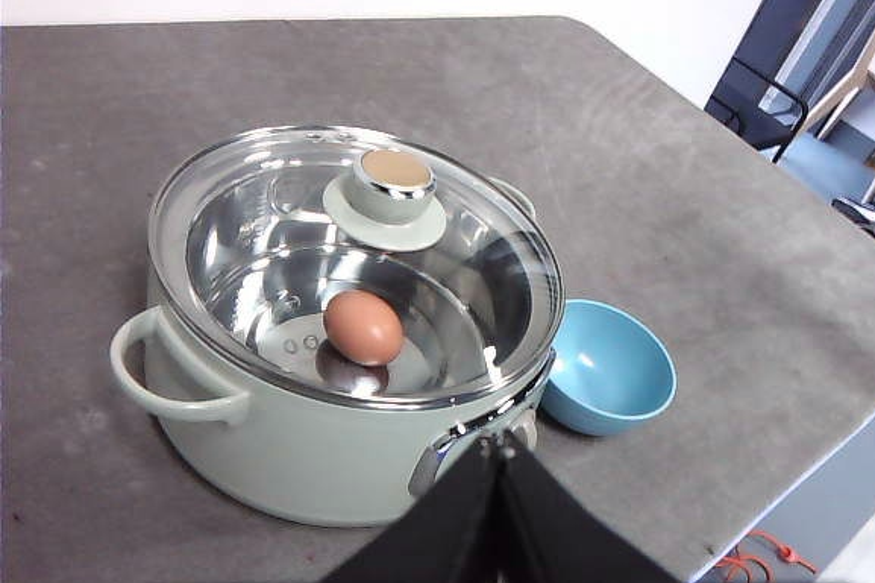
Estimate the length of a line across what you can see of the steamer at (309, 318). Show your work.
True span ≈ 21.6 cm
Edges: (151, 272), (544, 387)
Span in pixels = √((544 - 151)² + (387 - 272)²) = 409 px
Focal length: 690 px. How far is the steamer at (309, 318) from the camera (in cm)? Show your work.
Distance from the camera = focal length × true span / span in pixels = 690 × 21.6 / 409 = 36.4 cm
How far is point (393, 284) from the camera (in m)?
0.489
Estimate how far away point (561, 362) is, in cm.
56.0
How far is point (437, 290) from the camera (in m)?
0.491
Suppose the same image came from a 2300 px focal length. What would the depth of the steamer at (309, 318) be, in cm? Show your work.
Distance from the camera = focal length × true span / span in pixels = 2300 × 21.6 / 409 = 121.5 cm
